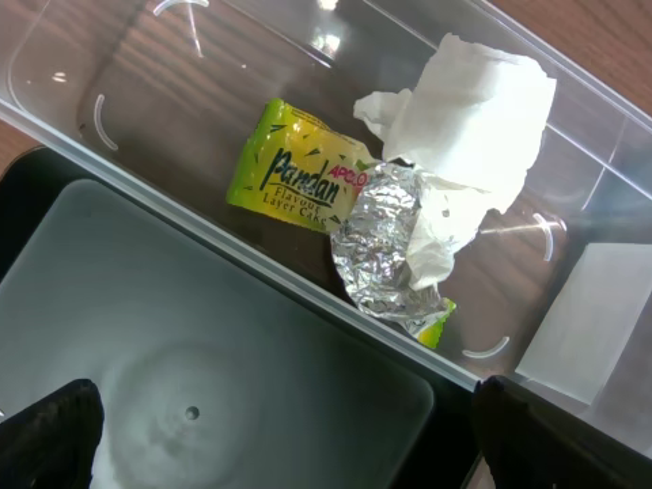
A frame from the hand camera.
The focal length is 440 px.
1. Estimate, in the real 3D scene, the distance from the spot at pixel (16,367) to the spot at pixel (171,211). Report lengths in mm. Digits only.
151
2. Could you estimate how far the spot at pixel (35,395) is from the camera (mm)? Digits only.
220
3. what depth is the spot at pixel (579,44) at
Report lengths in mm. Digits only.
299
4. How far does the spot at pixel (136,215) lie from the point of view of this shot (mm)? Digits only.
231
